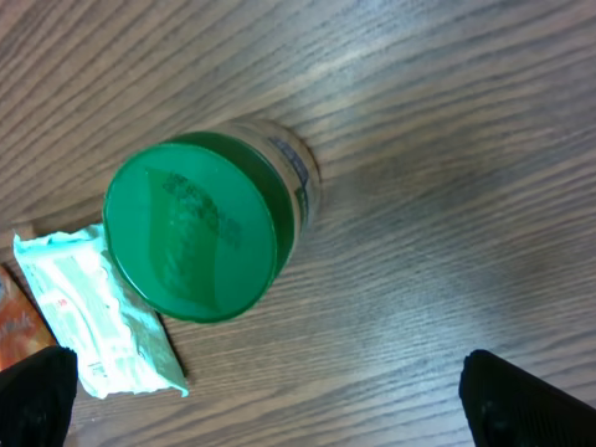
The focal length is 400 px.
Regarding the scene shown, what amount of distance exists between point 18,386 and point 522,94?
0.646 feet

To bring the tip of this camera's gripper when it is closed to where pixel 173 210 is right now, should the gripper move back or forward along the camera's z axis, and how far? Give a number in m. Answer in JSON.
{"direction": "forward", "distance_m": 0.037}

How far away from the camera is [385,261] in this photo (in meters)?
0.209

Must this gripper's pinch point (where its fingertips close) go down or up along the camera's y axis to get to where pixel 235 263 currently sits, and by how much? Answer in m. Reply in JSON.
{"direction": "up", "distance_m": 0.021}

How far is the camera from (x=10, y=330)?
9.93 inches

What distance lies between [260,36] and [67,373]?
16.1 centimetres

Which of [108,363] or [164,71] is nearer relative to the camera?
[164,71]

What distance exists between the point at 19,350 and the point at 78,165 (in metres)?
0.132

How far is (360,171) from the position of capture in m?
0.198

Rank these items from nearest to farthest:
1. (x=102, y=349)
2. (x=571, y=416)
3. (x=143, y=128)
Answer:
1. (x=571, y=416)
2. (x=143, y=128)
3. (x=102, y=349)

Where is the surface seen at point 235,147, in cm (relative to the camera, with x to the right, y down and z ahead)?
(-2.1, -2.5, 13.2)

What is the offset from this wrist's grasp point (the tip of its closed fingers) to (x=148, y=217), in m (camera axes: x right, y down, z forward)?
(-0.044, -0.036, 0.039)

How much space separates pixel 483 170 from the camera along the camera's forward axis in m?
0.186

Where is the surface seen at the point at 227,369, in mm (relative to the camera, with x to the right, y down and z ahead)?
(-45, 93, 254)

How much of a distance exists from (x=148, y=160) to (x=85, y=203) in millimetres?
139

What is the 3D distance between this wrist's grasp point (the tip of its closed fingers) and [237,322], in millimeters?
152

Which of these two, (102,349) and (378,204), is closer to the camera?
(378,204)

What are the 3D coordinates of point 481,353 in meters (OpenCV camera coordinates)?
(0.040, 0.029, 0.092)

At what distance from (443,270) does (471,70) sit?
9.3cm

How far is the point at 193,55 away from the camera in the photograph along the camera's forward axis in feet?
0.645

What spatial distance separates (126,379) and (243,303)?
0.162 meters

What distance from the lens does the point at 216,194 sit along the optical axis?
0.126 meters

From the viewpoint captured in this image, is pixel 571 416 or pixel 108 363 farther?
pixel 108 363

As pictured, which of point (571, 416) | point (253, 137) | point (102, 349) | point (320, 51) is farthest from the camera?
point (102, 349)

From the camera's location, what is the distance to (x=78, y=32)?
0.672 ft

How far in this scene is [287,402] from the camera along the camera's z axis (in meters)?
0.252

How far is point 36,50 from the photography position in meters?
0.213
